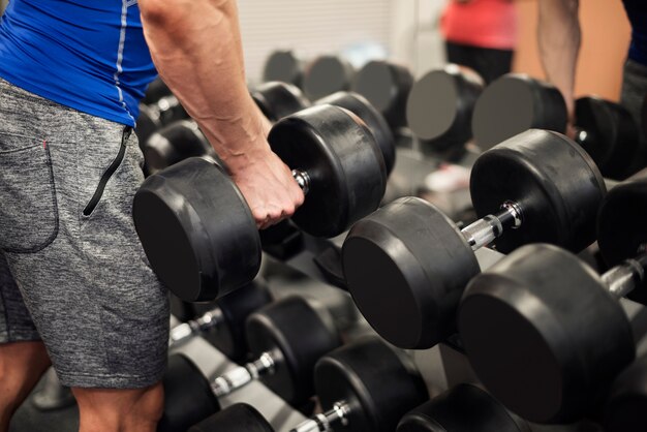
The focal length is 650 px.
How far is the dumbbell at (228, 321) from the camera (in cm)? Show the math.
Endpoints: (256, 280), (223, 354)
True span ~ 19.8 cm
Span in pixels = sqrt((256 - 223)**2 + (354 - 280)**2) = 81 px
Distance = focal length * true span / span in pixels = 650 * 19.8 / 81 = 158.9 cm
